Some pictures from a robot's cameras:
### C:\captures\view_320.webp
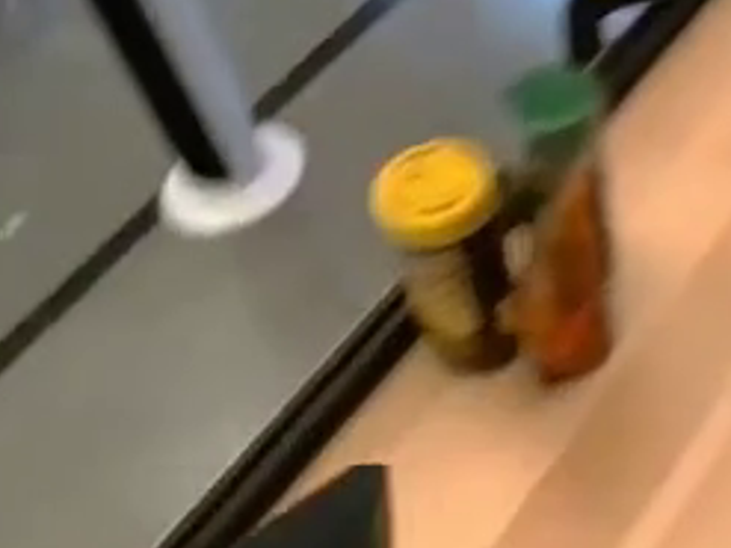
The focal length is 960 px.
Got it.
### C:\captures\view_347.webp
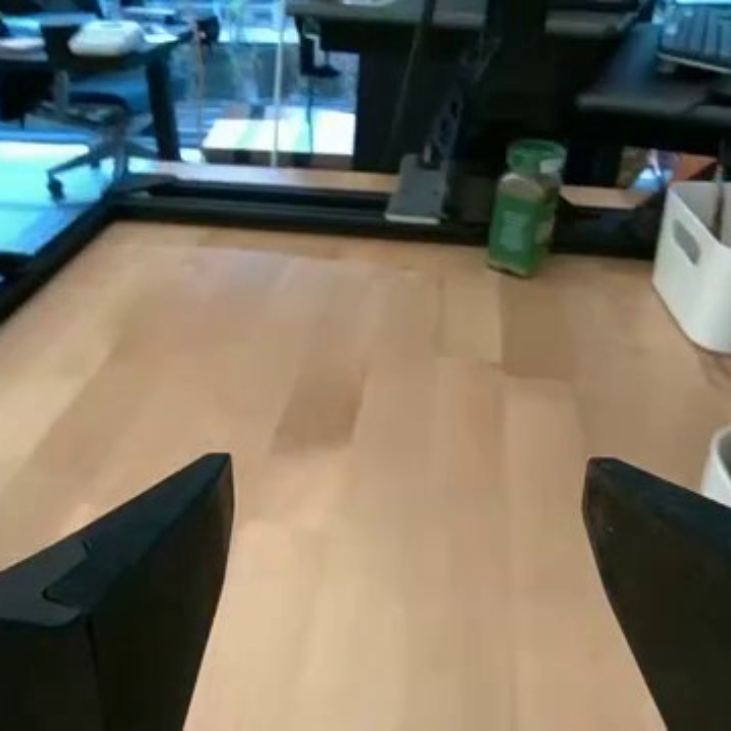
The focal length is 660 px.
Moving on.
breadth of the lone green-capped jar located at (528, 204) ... 2.0 inches.
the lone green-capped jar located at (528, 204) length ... 4.4 inches.
